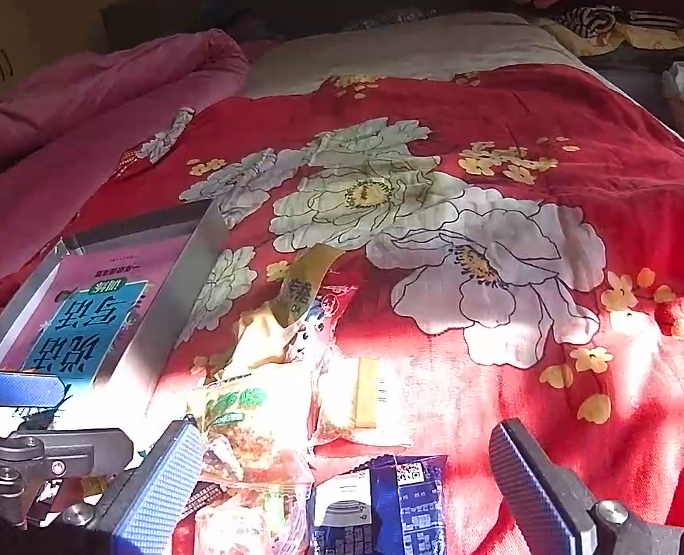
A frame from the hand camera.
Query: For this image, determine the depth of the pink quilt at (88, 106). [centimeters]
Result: 74.2 cm
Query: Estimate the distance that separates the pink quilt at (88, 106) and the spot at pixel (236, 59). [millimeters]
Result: 389 mm
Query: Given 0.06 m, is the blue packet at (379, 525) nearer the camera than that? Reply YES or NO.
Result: NO
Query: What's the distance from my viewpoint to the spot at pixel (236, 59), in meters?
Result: 0.957 m
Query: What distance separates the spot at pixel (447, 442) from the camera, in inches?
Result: 6.9 in
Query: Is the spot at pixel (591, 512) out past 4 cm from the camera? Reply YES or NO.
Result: YES
